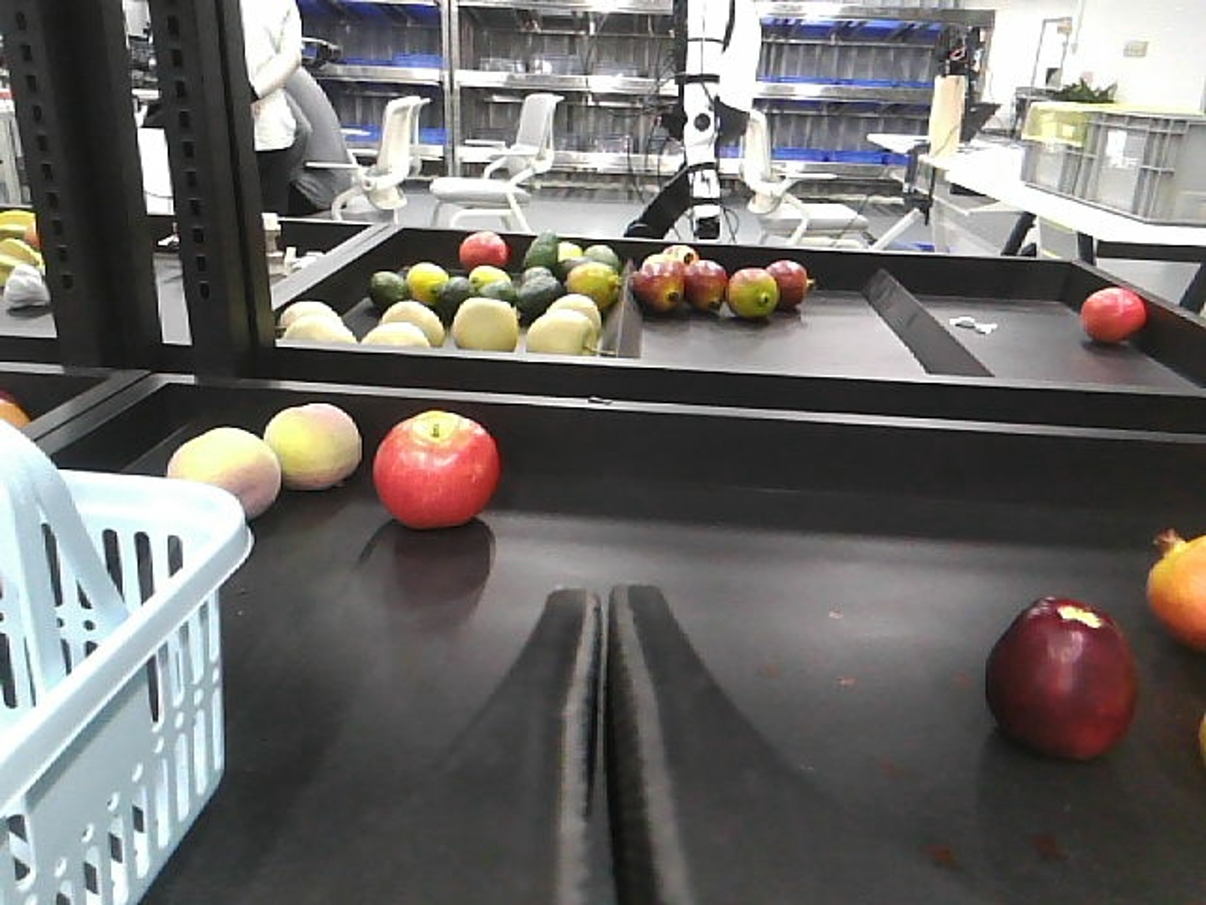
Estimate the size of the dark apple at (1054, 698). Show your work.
True span ≈ 8.5 cm
Edge pixels: (1030, 748), (1099, 610)
Span in pixels = √((1099 - 1030)² + (748 - 610)²) = 154 px
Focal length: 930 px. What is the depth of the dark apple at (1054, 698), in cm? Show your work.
Depth = focal length · true span / span in pixels = 930 · 8.5 / 154 = 51.3 cm
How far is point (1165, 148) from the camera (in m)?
1.95
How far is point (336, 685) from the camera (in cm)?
56.7
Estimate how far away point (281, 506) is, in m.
0.78
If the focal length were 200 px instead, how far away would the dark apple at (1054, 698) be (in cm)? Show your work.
Depth = focal length · true span / span in pixels = 200 · 8.5 / 154 = 11.0 cm
